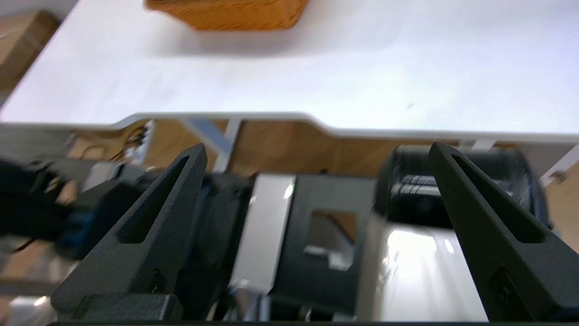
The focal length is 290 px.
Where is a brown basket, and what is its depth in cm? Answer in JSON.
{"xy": [246, 15], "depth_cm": 47.7}
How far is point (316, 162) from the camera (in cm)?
122.4
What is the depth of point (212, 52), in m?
0.553
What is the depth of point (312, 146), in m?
1.262
